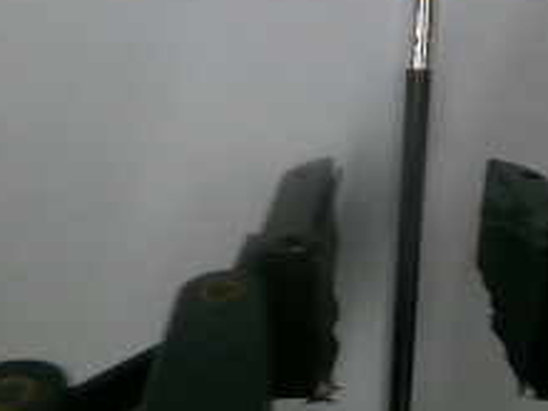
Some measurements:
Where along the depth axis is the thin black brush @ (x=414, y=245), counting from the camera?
0.135 m
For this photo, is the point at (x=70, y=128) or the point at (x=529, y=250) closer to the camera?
the point at (x=529, y=250)
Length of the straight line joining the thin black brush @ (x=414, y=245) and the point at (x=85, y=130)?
0.085 m
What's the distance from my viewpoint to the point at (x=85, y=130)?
0.135 m
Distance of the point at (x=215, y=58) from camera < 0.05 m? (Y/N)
N
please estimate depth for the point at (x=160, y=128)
0.134 m
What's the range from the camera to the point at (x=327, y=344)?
0.084 m
